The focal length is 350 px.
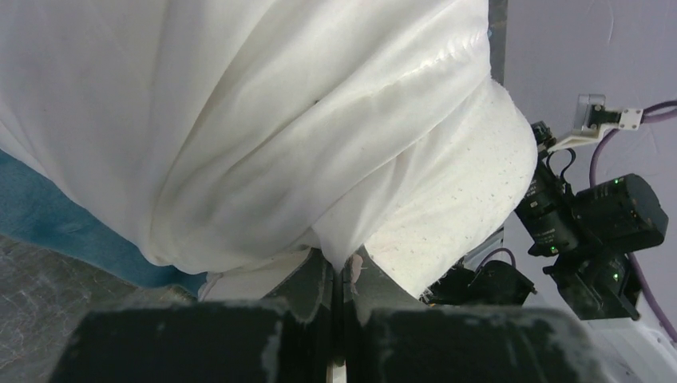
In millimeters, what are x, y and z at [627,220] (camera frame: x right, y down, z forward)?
(268, 26, 323)

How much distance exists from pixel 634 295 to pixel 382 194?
1.355 ft

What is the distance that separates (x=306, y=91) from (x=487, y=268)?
0.492 meters

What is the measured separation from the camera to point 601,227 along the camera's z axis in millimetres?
343

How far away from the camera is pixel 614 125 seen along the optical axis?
33.6cm

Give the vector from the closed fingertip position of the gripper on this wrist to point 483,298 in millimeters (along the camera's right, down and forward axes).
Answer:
(202, 133, 344)

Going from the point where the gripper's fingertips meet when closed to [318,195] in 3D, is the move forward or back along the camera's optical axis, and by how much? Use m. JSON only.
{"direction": "back", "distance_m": 0.035}

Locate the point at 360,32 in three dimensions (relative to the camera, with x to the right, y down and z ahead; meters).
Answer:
(0.006, -0.054, 0.117)

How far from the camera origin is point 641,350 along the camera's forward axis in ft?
1.260

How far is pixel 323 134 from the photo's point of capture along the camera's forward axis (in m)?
0.113

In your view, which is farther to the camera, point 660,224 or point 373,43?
point 660,224

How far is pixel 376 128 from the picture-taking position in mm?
117

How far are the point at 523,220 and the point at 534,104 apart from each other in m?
0.413

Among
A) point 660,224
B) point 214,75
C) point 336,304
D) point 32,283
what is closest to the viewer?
point 336,304

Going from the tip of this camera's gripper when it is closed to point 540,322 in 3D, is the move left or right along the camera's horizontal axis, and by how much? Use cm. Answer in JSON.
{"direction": "right", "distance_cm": 2.1}

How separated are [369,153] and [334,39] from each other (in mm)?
39

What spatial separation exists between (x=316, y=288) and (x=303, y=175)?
42mm

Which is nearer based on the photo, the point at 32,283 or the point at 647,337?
the point at 32,283

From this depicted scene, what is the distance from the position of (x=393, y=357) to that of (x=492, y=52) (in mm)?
744

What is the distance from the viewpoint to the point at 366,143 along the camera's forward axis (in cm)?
11.6

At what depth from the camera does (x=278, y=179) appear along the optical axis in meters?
0.114

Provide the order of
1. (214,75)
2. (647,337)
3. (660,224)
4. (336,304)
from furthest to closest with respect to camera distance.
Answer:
(647,337) → (660,224) → (214,75) → (336,304)

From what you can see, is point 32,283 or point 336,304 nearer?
point 336,304

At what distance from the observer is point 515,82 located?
0.717 meters

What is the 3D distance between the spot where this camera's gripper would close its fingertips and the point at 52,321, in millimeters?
236

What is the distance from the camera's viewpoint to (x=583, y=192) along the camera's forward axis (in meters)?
0.359

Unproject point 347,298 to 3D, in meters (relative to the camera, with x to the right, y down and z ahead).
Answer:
(0.001, 0.023, 0.077)
